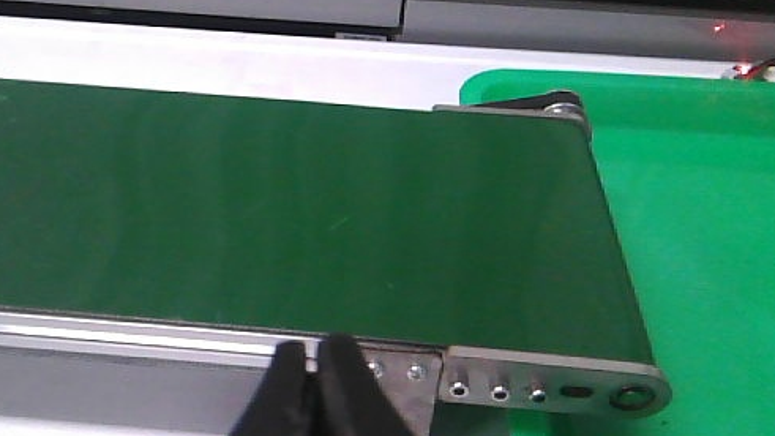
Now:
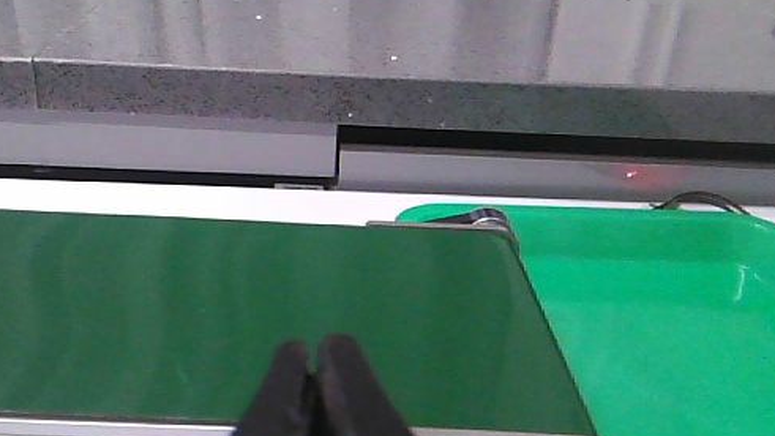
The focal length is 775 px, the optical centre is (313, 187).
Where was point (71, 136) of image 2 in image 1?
out of view
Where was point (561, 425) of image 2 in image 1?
[617, 350]
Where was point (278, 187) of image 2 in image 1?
[339, 37]
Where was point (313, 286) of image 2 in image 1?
[376, 181]
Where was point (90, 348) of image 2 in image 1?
[160, 245]
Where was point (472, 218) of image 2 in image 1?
[545, 103]
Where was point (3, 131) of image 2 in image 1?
out of view
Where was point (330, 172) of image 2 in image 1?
[394, 22]
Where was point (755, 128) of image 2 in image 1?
out of view
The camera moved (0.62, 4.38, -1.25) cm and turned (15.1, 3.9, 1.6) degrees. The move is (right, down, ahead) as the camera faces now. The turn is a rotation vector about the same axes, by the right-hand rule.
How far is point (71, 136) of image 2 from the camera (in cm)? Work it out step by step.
Match in image 1: out of view, so can't triangulate
Depth by eye: about 58.9 cm
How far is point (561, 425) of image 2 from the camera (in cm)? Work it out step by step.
Match in image 1: (617, 350)
Lens distortion: small
Corrected for the turn = (617, 350) rotated by (-15.1, -3.9, -1.6) degrees = (591, 565)
Shift in y = 565 - 425 = 140 px
Pixels from centre = 565 - 187 = 378 px
Depth = (focal length * move down - pixels from centre * move ahead) / shift = (775 * 4.38 - 378 * (-1.25)) / 140 = (3394.5 - (-472.5)) / 140 = 3867 / 140 = 27.6 cm
